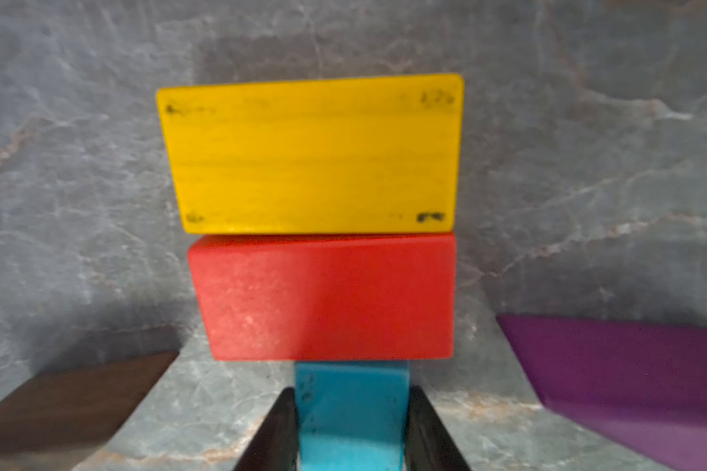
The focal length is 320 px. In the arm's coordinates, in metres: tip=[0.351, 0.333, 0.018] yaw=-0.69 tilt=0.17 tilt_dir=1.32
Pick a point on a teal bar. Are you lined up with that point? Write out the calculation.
Teal bar: pixel (351, 423)
Spot straight below the gripper: (348, 410)
Gap right in the image ≈ 0.002 m
Gap up in the image ≈ 0.004 m
Image right, in the arm's axes = (cos(yaw), sin(yaw)) = (cos(-0.69), sin(-0.69)) = (0.771, -0.637)
Image up, in the arm's axes = (-sin(yaw), cos(yaw)) = (0.637, 0.771)
Move = gap right × image right + gap up × image up = 0.002 × (0.771, -0.637) + 0.004 × (0.637, 0.771) = (0.004, 0.002) m
Goal = tip + move = (0.351, 0.333) + (0.004, 0.002) = (0.355, 0.335) m
Distance to move = √(0.004² + 0.002²) = 0.004 m
Lined up (within 0.02 m)? 0.004 < 0.02, so yes
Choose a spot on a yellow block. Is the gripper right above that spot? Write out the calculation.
Yellow block: pixel (312, 155)
Spot straight below the gripper: (348, 410)
Gap right in the image ≈ -0.007 m
Gap up in the image ≈ 0.070 m
Image right, in the arm's axes = (cos(yaw), sin(yaw)) = (cos(-0.69), sin(-0.69)) = (0.771, -0.637)
Image up, in the arm's axes = (-sin(yaw), cos(yaw)) = (0.637, 0.771)
Move = gap right × image right + gap up × image up = -0.007 × (0.771, -0.637) + 0.070 × (0.637, 0.771) = (0.039, 0.058) m
Goal = tip + move = (0.351, 0.333) + (0.039, 0.058) = (0.390, 0.391) m
Distance to move = √(0.039² + 0.058²) = 0.070 m
Lined up (within 0.02 m)? 0.070 ≥ 0.02, so no
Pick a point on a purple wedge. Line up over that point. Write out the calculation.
Purple wedge: pixel (659, 403)
Spot straight below the gripper: (348, 410)
Gap right in the image ≈ 0.064 m
Gap up in the image ≈ 0.026 m
Image right, in the arm's axes = (cos(yaw), sin(yaw)) = (cos(-0.69), sin(-0.69)) = (0.771, -0.637)
Image up, in the arm's axes = (-sin(yaw), cos(yaw)) = (0.637, 0.771)
Move = gap right × image right + gap up × image up = 0.064 × (0.771, -0.637) + 0.026 × (0.637, 0.771) = (0.066, -0.021) m
Goal = tip + move = (0.351, 0.333) + (0.066, -0.021) = (0.417, 0.312) m
Distance to move = √(0.066² + (-0.021)²) = 0.069 m
Lined up before moving (within 0.02 m)? 0.069 ≥ 0.02, so no
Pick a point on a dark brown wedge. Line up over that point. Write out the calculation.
Dark brown wedge: pixel (38, 423)
Spot straight below the gripper: (348, 410)
Gap right in the image ≈ -0.083 m
Gap up in the image ≈ 0.003 m
Image right, in the arm's axes = (cos(yaw), sin(yaw)) = (cos(-0.69), sin(-0.69)) = (0.771, -0.637)
Image up, in the arm's axes = (-sin(yaw), cos(yaw)) = (0.637, 0.771)
Move = gap right × image right + gap up × image up = -0.083 × (0.771, -0.637) + 0.003 × (0.637, 0.771) = (-0.062, 0.055) m
Goal = tip + move = (0.351, 0.333) + (-0.062, 0.055) = (0.289, 0.388) m
Distance to move = √((-0.062)² + 0.055²) = 0.083 m
Lined up before moving (within 0.02 m)? 0.083 ≥ 0.02, so no
